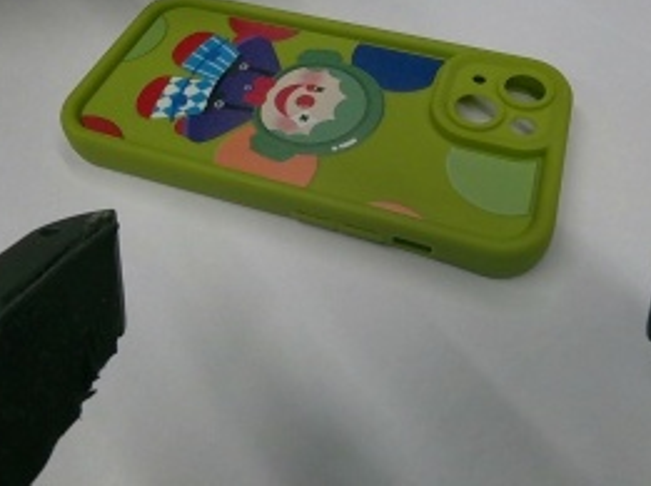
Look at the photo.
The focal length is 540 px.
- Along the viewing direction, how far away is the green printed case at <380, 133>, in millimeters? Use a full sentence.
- From the viewpoint of this photo, the green printed case at <380, 133> is 161 mm away.
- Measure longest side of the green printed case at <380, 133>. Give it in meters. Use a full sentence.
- The overall length of the green printed case at <380, 133> works out to 0.149 m.
